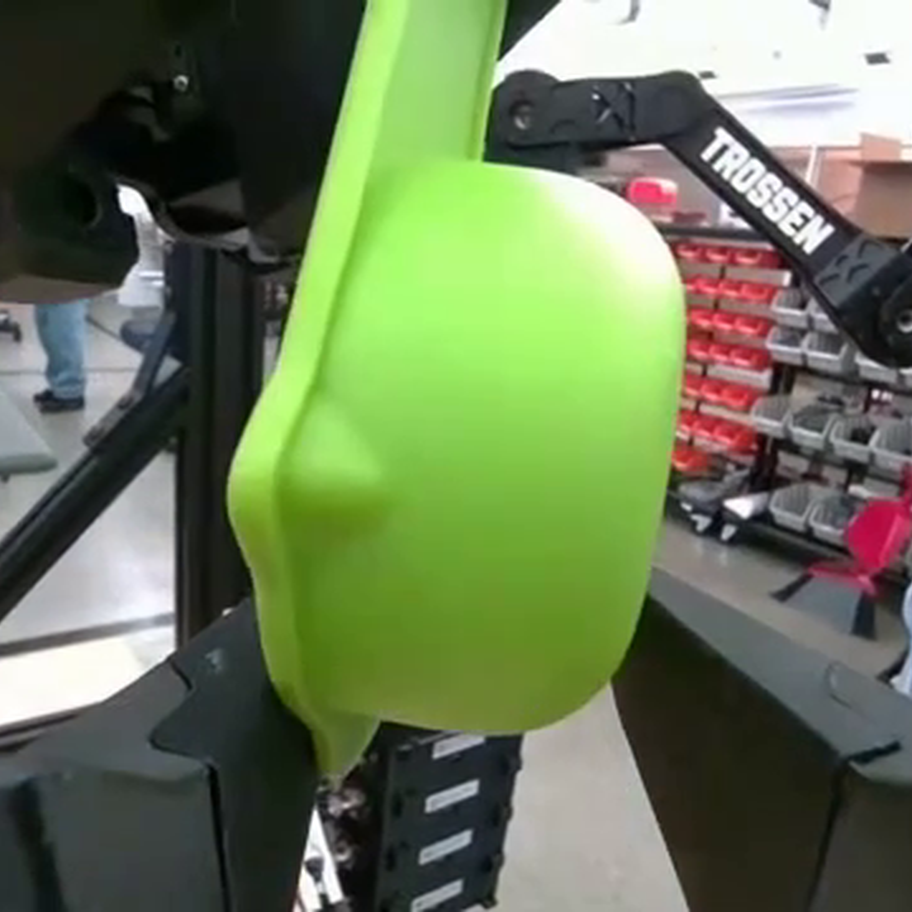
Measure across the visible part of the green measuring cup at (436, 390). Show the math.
Real span ≈ 3.4 cm
Edge pixels: (282, 355), (670, 445)
Span in pixels = √((670 - 282)² + (445 - 355)²) = 398 px
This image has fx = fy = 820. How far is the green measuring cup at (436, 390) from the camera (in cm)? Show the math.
Distance = focal length · real span / span in pixels = 820 · 3.4 / 398 = 7.0 cm
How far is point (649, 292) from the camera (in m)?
0.069
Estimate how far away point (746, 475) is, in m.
3.596
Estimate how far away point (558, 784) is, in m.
1.925
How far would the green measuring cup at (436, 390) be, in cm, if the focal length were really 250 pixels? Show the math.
Distance = focal length · real span / span in pixels = 250 · 3.4 / 398 = 2.1 cm
